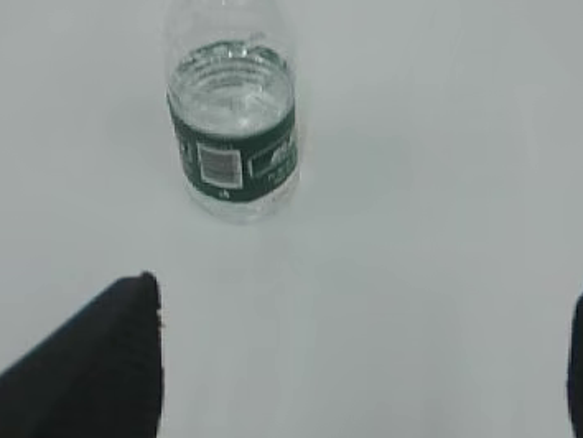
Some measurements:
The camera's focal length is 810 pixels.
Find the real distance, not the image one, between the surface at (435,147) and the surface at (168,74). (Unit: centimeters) 17.4 centimeters.
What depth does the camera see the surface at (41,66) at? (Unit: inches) 19.5 inches.
